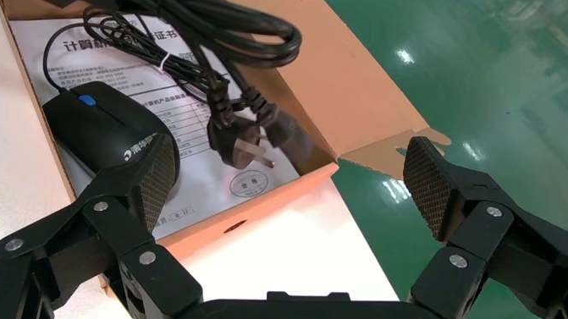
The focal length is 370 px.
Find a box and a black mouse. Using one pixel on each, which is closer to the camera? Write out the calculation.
Box: at (333, 89), depth ≈ 35.6 cm
Black mouse: at (104, 125), depth ≈ 25.4 cm
Depths: 25.4 < 35.6
Closer to the camera: black mouse
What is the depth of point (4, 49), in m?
0.29
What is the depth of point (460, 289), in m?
0.07
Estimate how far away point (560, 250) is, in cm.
8.6
